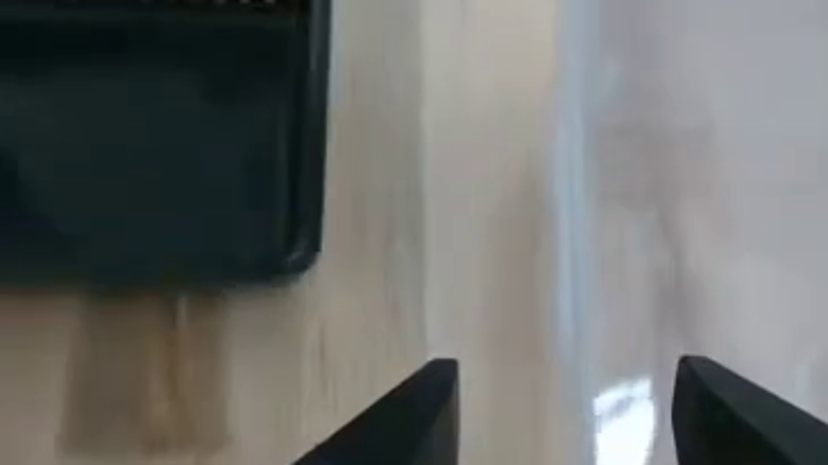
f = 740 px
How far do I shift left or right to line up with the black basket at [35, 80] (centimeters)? 14.6 centimeters to the left
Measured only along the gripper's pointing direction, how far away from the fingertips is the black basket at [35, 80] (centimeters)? 12.2 centimeters
